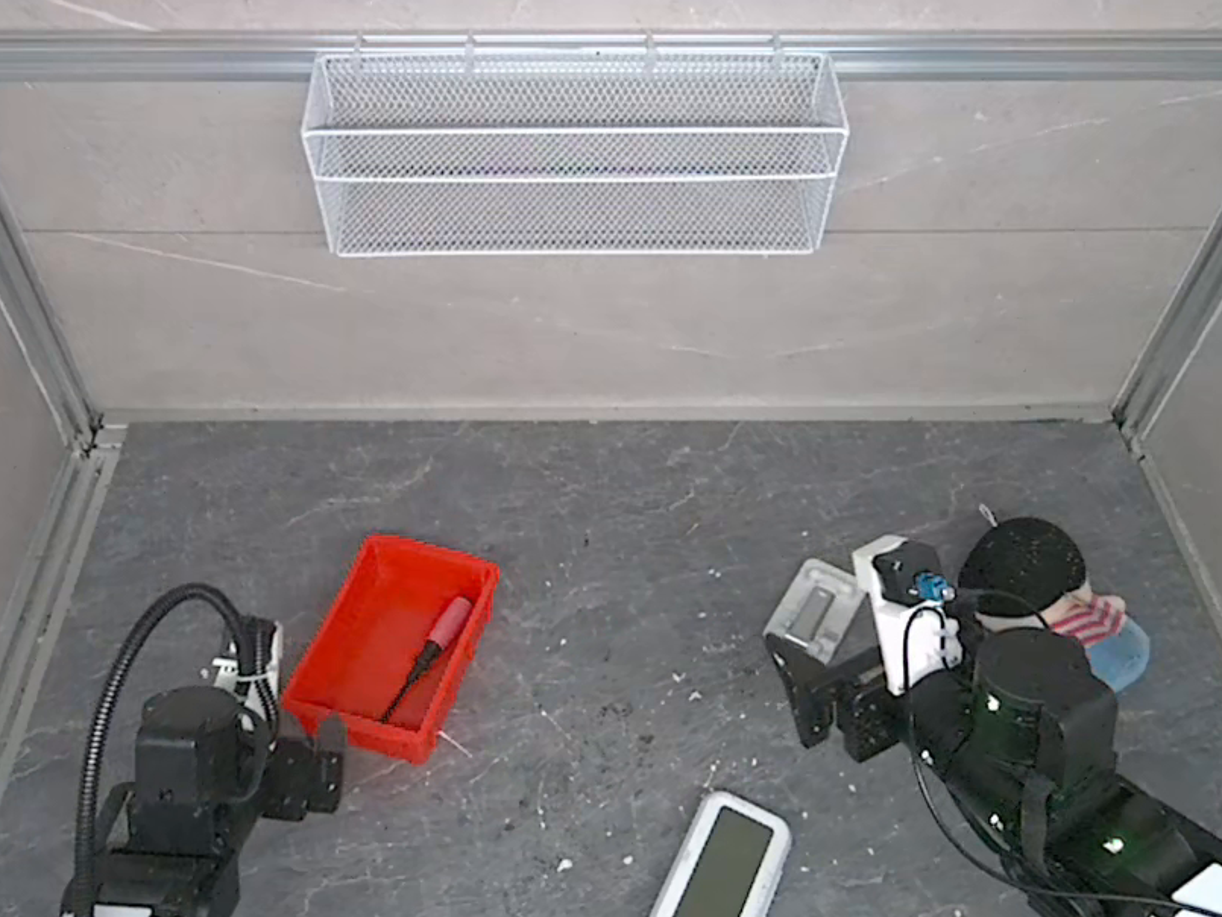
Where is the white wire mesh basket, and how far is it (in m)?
(395, 172), 0.959 m
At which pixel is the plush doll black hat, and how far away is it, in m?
(1020, 562), 1.000 m
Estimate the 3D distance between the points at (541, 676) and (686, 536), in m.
0.221
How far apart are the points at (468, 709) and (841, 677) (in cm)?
41.9
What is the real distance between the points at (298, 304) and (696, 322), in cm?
41.9
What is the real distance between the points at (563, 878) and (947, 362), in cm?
70.4
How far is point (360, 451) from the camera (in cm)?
120.8
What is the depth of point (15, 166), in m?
1.031
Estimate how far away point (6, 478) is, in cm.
114.7
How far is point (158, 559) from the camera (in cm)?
111.7
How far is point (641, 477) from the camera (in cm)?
118.5
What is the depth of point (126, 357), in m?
1.199
